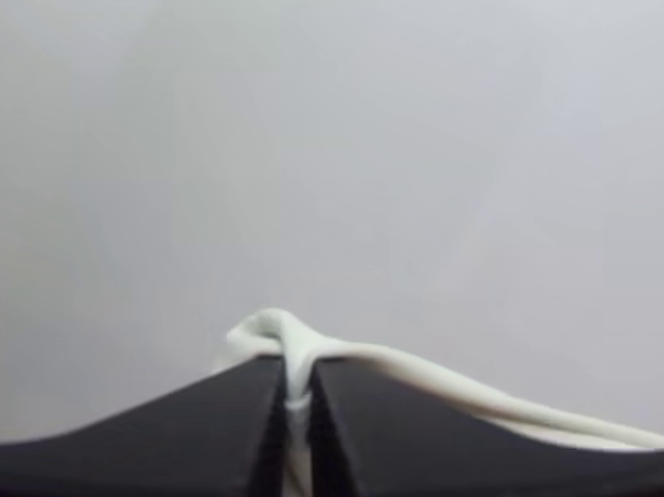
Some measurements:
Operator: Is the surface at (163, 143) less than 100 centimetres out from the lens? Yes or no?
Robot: Yes.
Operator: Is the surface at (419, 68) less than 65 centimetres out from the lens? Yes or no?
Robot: Yes.
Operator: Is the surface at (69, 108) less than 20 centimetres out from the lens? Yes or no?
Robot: No.
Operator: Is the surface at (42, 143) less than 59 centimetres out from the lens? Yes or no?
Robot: Yes.
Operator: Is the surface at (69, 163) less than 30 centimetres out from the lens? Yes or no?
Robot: No.
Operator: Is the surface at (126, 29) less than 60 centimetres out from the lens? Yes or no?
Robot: Yes.
